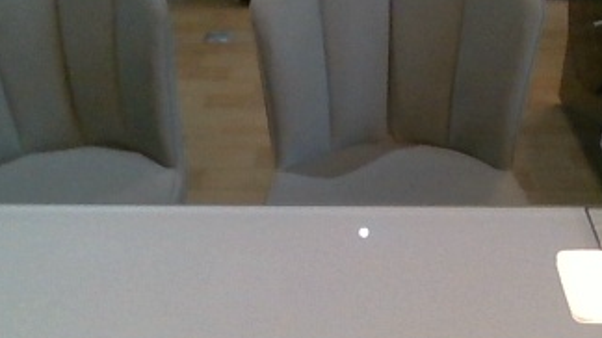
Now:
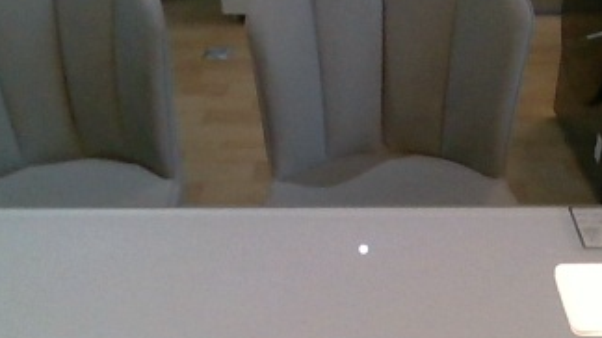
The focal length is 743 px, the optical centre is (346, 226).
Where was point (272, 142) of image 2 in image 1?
[276, 131]
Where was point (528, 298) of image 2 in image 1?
[542, 301]
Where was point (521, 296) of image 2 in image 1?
[535, 299]
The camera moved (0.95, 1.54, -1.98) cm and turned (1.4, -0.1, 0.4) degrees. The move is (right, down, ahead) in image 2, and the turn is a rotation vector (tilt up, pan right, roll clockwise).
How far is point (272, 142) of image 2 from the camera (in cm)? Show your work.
Match in image 1: (276, 131)
Lens distortion: small
With the camera's turn undone = (276, 131) rotated by (-1.4, 0.1, -0.4) degrees = (277, 150)
Disparity in y = 150 - 142 = 8 px, too small to triangulate
Depth ≈ 128.6 cm
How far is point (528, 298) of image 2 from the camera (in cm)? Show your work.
Match in image 1: (542, 301)
Lens distortion: small
With the camera's turn undone = (542, 301) rotated by (-1.4, 0.1, -0.4) degrees = (545, 318)
Disparity in y = 318 - 298 = 20 px
Pixels from centre = 318 - 226 = 92 px
Depth = (focal length × move down - pixels from centre × move ahead) / disparity = (743 × 1.54 - 92 × (-1.98)) / 20 = (1144.22 - (-182.16)) / 20 = 1326.38 / 20 = 66.3 cm
